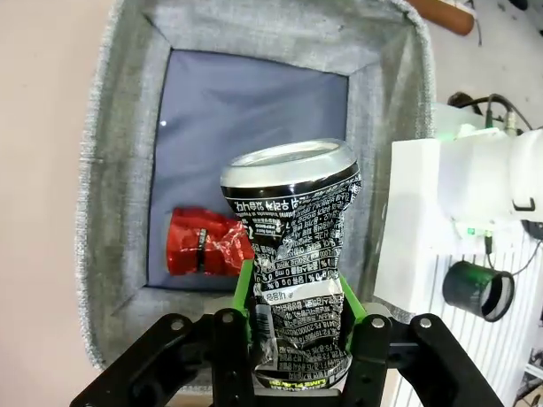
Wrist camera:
[request] Where along the depth axis is the spot at 365,166, counting from the camera (centimeters)? A rough figure will do. Say it as you would aloud.
[reply] twenty-seven centimetres
[request] Of the spot at 473,303 and the spot at 19,23, which sits deeper in the scene?
[reply] the spot at 473,303
[request] Estimate the distance between the camera and the spot at 169,128. Report lengths in centimeters. A rough figure will do. Say it as you would aloud.
[reply] twenty-six centimetres
[request] Along the viewing direction, how far away is the spot at 65,326 (centimeters)? A rough figure will do. Say it as you would aloud.
[reply] twenty-five centimetres
[request] Can you tell how far the spot at 31,174 is from the camera (centimeters)? A rough figure will do. Say it as you would aloud.
[reply] twenty-four centimetres
